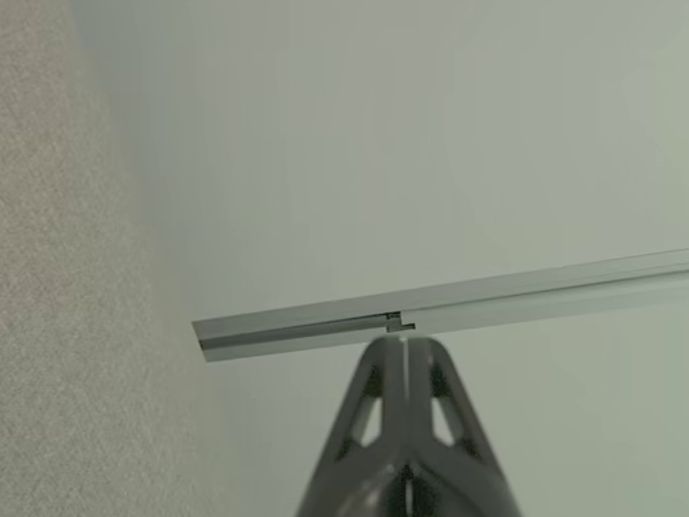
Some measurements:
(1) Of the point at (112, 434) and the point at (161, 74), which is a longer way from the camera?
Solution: The point at (161, 74)
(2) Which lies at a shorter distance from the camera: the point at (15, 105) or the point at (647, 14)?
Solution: The point at (15, 105)
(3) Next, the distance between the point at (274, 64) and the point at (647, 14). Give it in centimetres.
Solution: About 31.6 centimetres
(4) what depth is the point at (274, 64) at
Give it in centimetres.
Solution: About 59.3 centimetres
